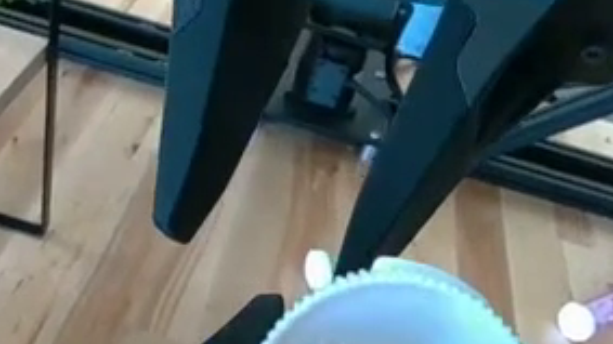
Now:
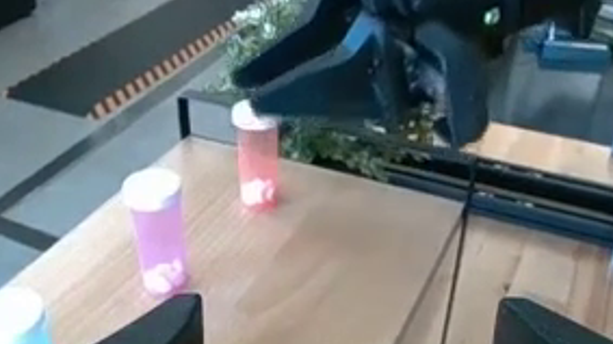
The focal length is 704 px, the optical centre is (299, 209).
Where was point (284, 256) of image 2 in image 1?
out of view
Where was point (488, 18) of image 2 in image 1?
moved
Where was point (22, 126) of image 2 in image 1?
out of view
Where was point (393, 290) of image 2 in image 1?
out of view
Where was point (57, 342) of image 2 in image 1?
out of view
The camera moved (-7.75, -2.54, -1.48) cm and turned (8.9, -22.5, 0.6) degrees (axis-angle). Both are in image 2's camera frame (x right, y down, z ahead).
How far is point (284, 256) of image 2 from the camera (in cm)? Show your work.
Same point in image 1: out of view, so can't triangulate
Estimated depth ≈ 38.4 cm
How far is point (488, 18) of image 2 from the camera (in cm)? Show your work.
Same point in image 1: it moved, so can't triangulate
Estimated depth ≈ 33.7 cm
